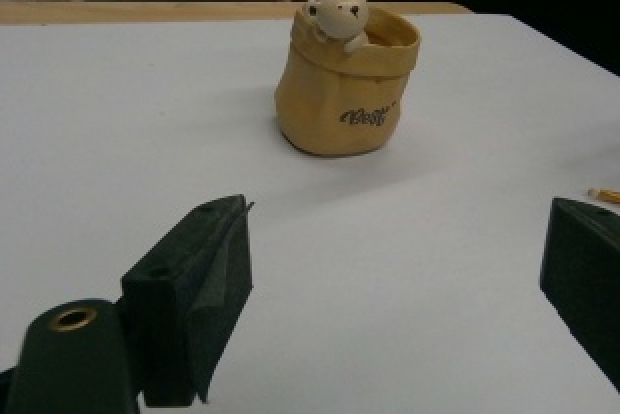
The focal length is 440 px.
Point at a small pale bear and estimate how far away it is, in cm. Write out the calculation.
Pixel: (337, 13)
Endpoints: (315, 29), (367, 3)
Apparent span = √((367 - 315)² + (29 - 3)²) = 58 px
Physical span ≈ 3.0 cm
Distance = focal length · physical span / apparent span = 440 · 3.0 / 58 = 22.8 cm
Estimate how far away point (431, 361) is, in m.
0.192
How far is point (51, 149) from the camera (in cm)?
23.6
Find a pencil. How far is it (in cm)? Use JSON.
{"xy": [603, 195], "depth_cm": 32.3}
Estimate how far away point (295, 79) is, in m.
0.264
